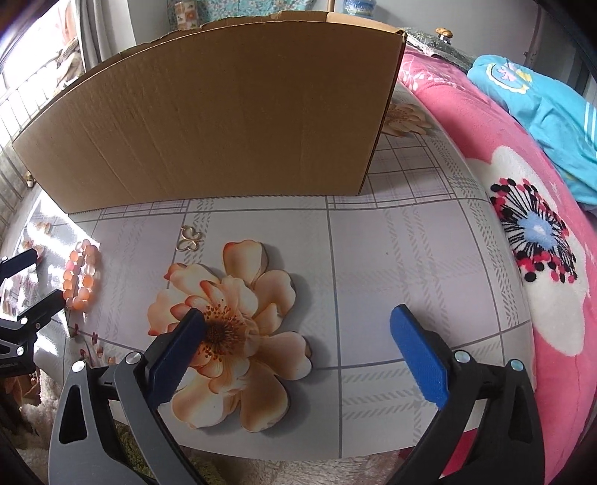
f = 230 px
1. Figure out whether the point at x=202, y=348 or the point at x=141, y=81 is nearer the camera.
The point at x=141, y=81
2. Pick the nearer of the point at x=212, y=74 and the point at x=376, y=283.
The point at x=212, y=74
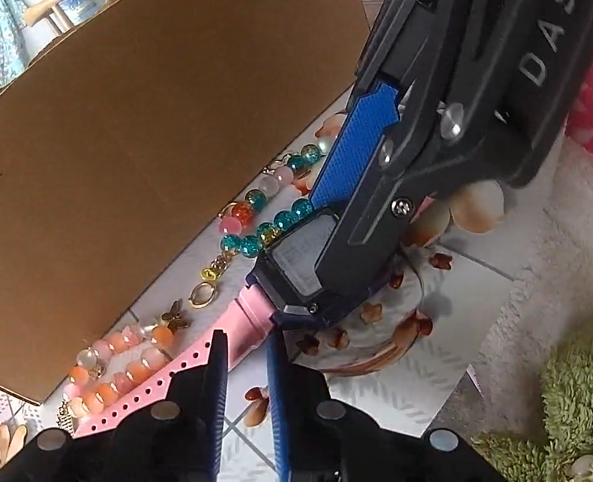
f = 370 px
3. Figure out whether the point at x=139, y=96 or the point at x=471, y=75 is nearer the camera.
The point at x=471, y=75
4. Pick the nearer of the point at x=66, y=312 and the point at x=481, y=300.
The point at x=481, y=300
